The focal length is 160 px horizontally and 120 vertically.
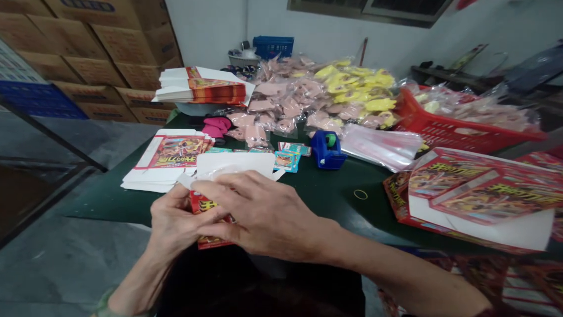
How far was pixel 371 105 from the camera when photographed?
0.719 m

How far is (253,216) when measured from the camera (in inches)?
4.35

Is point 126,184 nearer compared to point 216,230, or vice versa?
point 216,230

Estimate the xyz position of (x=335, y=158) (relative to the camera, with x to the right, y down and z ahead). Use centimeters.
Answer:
(13.3, 0.3, 41.5)

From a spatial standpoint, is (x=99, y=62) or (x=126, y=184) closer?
(x=126, y=184)

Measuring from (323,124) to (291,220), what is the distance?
21.60 inches

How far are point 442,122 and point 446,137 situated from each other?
9.2 cm

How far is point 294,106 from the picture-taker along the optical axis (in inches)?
24.87

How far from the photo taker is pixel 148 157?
336 millimetres

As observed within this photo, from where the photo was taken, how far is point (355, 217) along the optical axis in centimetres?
34.1

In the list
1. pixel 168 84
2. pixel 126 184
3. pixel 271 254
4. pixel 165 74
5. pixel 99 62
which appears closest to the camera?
pixel 271 254

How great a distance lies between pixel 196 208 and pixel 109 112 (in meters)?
2.288

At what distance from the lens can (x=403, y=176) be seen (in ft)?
1.195

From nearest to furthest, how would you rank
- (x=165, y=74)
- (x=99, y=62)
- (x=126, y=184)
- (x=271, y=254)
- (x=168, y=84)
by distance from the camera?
(x=271, y=254) → (x=126, y=184) → (x=168, y=84) → (x=165, y=74) → (x=99, y=62)

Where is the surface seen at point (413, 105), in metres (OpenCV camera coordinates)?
(0.435, -0.233, 0.594)

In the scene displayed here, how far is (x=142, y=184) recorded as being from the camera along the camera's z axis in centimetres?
28.9

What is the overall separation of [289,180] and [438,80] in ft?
7.615

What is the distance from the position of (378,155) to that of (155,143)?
24.55 inches

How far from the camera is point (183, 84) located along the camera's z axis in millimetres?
461

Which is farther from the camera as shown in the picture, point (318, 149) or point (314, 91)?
point (314, 91)

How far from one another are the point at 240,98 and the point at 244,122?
0.317ft

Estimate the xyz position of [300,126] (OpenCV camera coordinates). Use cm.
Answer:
(6.9, -16.3, 63.4)

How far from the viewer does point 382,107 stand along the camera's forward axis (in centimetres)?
72.1
